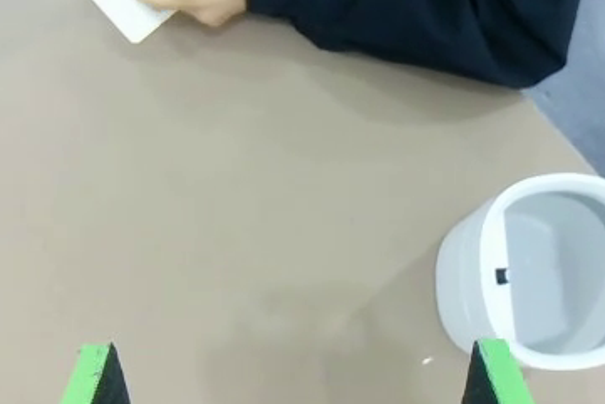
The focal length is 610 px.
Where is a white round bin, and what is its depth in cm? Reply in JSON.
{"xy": [562, 269], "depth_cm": 52.0}
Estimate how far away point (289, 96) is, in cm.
53.8
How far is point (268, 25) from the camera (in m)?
0.550
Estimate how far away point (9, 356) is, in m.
0.475
